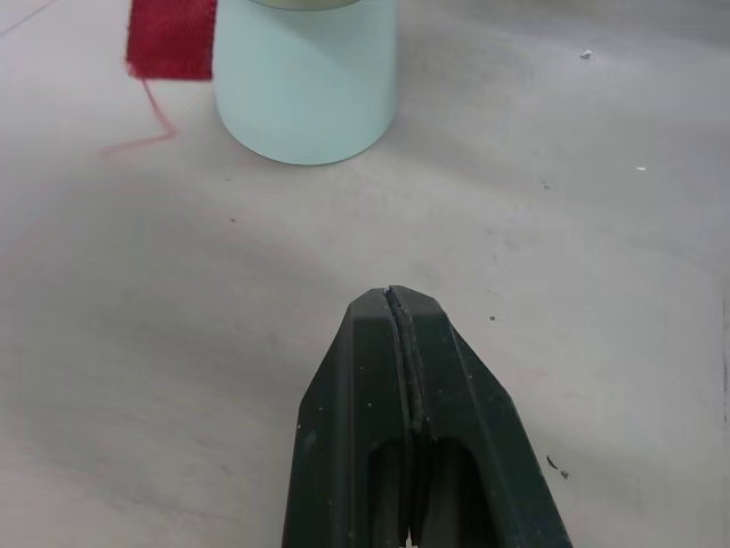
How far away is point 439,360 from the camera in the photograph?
0.220ft

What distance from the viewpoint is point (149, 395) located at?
5.11 inches

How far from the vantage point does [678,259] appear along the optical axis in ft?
0.532

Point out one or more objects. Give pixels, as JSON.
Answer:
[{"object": "red tag", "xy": [171, 34]}]

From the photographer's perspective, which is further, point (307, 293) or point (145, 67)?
point (145, 67)

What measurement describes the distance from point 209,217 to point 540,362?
125 mm

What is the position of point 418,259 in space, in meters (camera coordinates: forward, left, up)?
(0.158, -0.018, 0.005)

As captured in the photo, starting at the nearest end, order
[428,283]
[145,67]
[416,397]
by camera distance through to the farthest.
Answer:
[416,397], [428,283], [145,67]

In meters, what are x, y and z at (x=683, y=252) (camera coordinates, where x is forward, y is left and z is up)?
(0.164, -0.118, 0.008)

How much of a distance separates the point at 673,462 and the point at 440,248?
0.094m

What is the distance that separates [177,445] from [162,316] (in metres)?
0.041

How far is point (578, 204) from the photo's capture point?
174 millimetres

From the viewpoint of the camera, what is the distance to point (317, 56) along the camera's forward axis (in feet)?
0.497

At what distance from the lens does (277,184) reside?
17.5 cm

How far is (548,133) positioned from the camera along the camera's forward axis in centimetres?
19.5

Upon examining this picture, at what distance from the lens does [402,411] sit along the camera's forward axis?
0.061m

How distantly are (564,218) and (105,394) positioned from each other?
6.55 inches

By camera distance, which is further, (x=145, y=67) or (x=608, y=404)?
(x=145, y=67)
